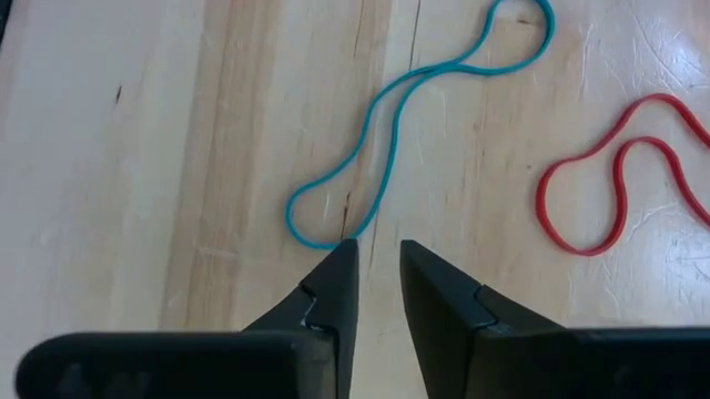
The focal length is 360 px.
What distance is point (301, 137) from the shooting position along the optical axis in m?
0.141

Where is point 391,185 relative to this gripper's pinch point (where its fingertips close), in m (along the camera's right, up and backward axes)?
(0.004, 0.023, -0.034)

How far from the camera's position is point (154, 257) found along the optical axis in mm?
131

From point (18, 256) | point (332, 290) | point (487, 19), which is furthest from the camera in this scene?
point (487, 19)

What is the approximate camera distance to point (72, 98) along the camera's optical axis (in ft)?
0.434

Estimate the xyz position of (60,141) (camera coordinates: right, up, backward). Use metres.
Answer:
(-0.107, 0.020, -0.130)

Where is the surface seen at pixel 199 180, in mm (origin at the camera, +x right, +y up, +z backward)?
(-58, 6, -135)

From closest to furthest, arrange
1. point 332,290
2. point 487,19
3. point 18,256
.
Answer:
point 332,290
point 18,256
point 487,19

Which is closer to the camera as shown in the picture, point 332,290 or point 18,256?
point 332,290

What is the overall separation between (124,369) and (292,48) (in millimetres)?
133

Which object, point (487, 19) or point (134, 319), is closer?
point (134, 319)

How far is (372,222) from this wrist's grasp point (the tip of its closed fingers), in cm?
3.4

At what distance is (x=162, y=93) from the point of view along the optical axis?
0.136m

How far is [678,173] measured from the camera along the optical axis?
6.21 inches

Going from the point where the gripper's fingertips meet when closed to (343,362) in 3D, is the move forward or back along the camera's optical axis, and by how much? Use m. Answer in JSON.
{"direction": "back", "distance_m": 0.047}

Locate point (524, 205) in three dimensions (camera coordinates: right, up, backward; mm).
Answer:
(71, -4, -150)

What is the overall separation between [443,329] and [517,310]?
0.051 feet

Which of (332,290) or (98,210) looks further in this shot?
(98,210)

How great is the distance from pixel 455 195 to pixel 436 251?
0.078ft

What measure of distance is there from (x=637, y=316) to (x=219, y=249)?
6.85 inches

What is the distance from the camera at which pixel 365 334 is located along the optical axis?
0.138m

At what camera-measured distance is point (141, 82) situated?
13.5 cm

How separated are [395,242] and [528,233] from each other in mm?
56

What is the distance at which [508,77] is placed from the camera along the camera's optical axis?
0.154 meters

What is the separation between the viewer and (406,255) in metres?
0.099

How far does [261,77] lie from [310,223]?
0.060 metres

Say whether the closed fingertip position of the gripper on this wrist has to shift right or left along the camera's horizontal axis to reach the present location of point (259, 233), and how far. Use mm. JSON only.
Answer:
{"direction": "left", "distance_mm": 46}
